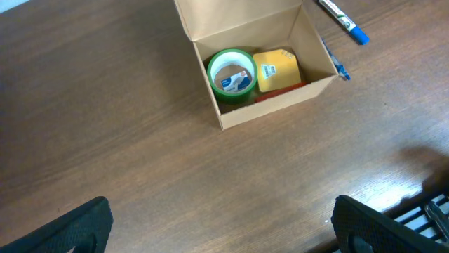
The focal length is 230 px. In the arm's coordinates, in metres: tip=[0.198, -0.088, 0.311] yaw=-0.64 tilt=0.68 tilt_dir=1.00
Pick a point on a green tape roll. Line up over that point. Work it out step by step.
Green tape roll: pixel (228, 57)
Spot straight below the gripper: (234, 185)
Error right in the picture ≈ -0.011 m
Error up in the picture ≈ 0.232 m
Picture right, in the arm's axes = (cos(yaw), sin(yaw)) = (cos(-0.64), sin(-0.64)) = (0.802, -0.597)
Picture up, in the arm's axes = (-sin(yaw), cos(yaw)) = (0.597, 0.802)
Move = error right × picture right + error up × picture up = -0.011 × (0.802, -0.597) + 0.232 × (0.597, 0.802) = (0.130, 0.193) m
New position = tip + move = (0.198, -0.088) + (0.130, 0.193) = (0.328, 0.105) m
Length of the move = √(0.130² + 0.193²) = 0.233 m
Lined up before moving (within 0.02 m)? 0.233 ≥ 0.02, so no
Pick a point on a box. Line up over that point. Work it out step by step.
Box: pixel (253, 25)
Spot straight below the gripper: (234, 185)
Error right in the picture ≈ 0.033 m
Error up in the picture ≈ 0.260 m
Picture right, in the arm's axes = (cos(yaw), sin(yaw)) = (cos(-0.64), sin(-0.64)) = (0.802, -0.597)
Picture up, in the arm's axes = (-sin(yaw), cos(yaw)) = (0.597, 0.802)
Move = error right × picture right + error up × picture up = 0.033 × (0.802, -0.597) + 0.260 × (0.597, 0.802) = (0.182, 0.189) m
New position = tip + move = (0.198, -0.088) + (0.182, 0.189) = (0.380, 0.101) m
Length of the move = √(0.182² + 0.189²) = 0.262 m
Lined up before moving (within 0.02 m)? 0.262 ≥ 0.02, so no
